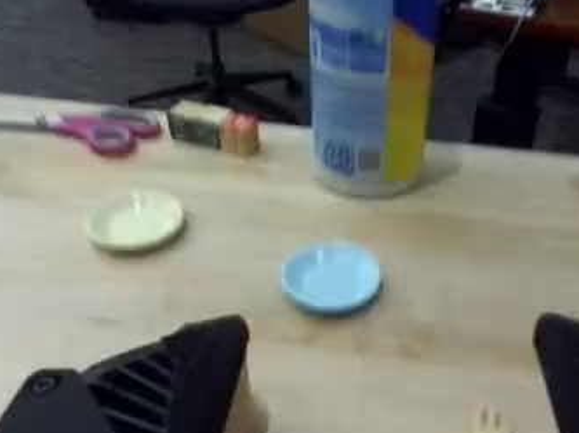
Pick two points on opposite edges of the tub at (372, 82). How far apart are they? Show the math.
Real size ≈ 10.5 cm
Opposite edges: (308, 92), (430, 92)
Apparent size = 430 − 308 = 122 px
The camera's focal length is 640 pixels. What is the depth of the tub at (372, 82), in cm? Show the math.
Distance = focal length × real size ÷ apparent size = 640 × 10.5 ÷ 122 = 55.1 cm
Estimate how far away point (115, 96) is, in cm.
235.6
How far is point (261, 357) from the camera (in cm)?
44.7
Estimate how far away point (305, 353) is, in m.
0.45
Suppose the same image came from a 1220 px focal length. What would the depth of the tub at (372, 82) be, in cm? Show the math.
Distance = focal length × real size ÷ apparent size = 1220 × 10.5 ÷ 122 = 105.0 cm
